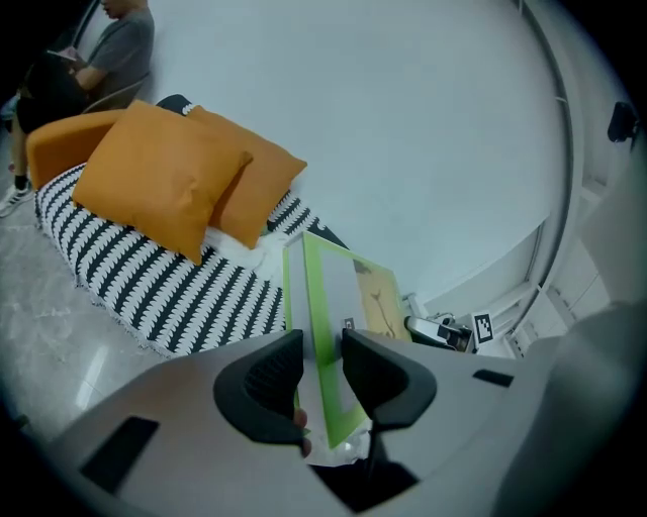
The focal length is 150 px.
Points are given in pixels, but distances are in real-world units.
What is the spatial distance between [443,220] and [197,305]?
3.937ft

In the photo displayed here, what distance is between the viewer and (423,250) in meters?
0.88

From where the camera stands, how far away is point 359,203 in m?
0.73

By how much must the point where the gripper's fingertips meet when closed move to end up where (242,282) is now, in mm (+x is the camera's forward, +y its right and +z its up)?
(440, -314, -56)

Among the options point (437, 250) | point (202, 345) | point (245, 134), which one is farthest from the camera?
point (437, 250)

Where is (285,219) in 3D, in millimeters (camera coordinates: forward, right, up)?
(696, -167, 160)

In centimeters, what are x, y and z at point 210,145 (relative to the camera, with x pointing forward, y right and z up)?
(32.8, -31.5, 30.9)

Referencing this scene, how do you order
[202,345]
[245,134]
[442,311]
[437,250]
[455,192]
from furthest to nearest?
[442,311], [437,250], [455,192], [245,134], [202,345]

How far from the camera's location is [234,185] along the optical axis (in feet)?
1.50

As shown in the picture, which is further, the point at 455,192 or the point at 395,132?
the point at 455,192

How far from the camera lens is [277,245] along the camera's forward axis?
27.17 inches

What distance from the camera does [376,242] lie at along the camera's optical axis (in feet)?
2.81

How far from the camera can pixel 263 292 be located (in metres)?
0.59

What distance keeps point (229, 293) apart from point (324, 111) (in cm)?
80.2

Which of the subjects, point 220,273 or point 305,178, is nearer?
point 220,273

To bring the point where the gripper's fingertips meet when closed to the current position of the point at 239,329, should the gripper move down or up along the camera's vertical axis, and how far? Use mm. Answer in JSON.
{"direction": "down", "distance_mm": 197}

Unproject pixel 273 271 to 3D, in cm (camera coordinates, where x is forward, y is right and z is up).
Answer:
(65.5, -21.1, -7.6)

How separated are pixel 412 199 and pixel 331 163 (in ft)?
1.47

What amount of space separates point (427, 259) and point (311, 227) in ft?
2.62

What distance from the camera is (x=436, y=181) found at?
0.63 m

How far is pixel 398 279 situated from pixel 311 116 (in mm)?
1093

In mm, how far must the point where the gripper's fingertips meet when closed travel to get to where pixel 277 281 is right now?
590

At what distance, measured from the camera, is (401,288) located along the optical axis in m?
1.09

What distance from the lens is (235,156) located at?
0.39 meters

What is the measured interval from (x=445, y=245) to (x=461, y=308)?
756mm

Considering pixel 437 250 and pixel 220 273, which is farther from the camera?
pixel 437 250

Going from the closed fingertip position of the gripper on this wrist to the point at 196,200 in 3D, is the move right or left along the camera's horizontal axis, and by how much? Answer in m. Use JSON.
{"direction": "left", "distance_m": 0.342}
